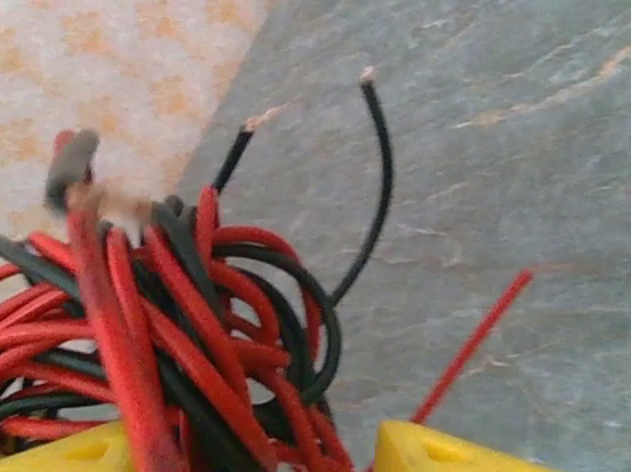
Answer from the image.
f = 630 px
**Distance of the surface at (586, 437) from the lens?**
It's roughly 10.9 in from the lens.

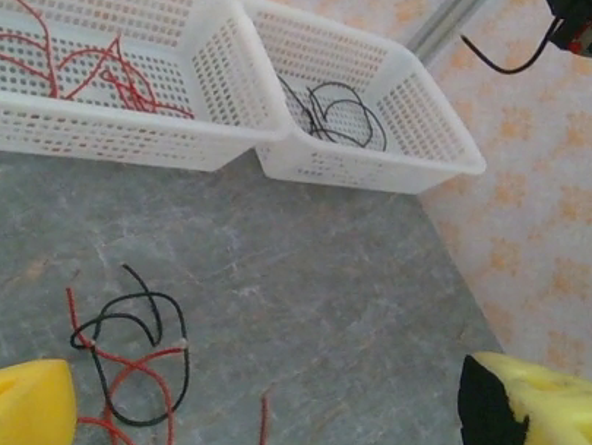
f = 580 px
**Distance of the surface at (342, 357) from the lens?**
It's roughly 23.4 in from the lens.

